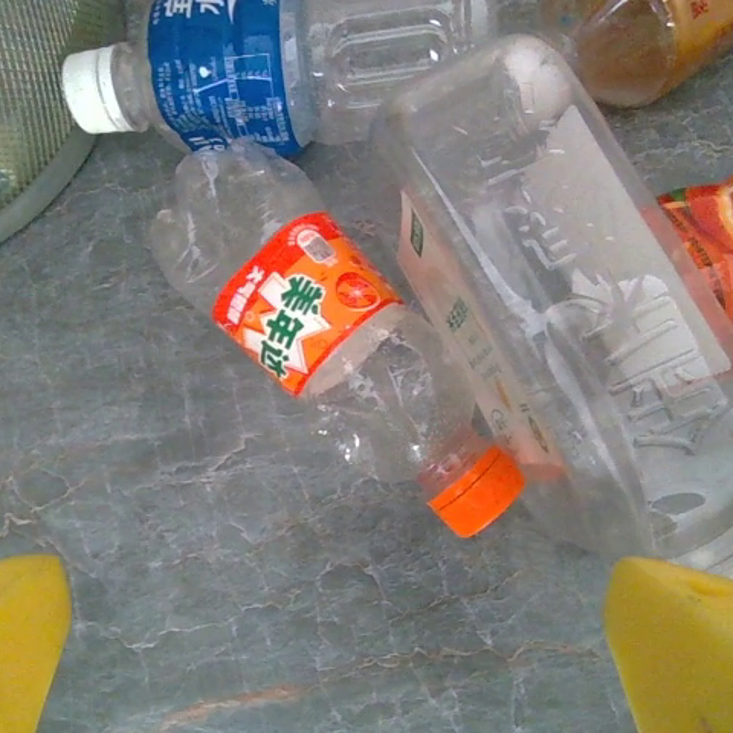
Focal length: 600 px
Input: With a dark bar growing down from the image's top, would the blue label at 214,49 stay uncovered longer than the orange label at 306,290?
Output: No
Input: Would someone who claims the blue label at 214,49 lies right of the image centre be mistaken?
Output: Yes
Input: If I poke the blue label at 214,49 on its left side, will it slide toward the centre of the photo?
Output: Yes
